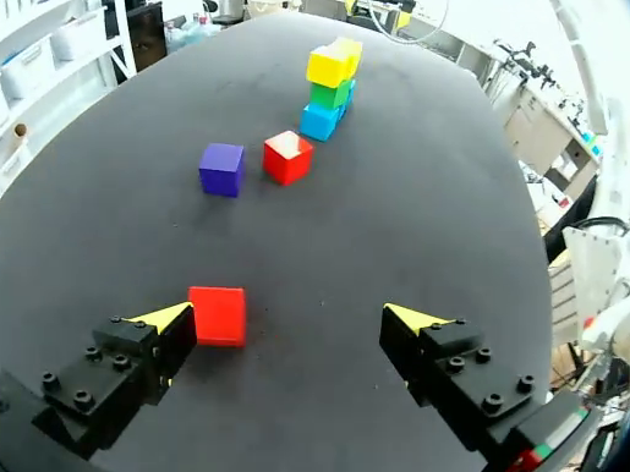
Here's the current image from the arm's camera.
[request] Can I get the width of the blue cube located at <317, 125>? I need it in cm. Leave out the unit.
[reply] 3.5
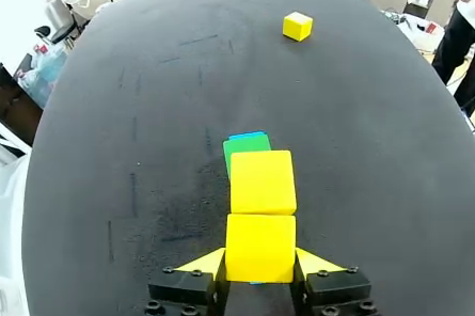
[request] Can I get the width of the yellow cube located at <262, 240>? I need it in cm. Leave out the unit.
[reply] 3.2
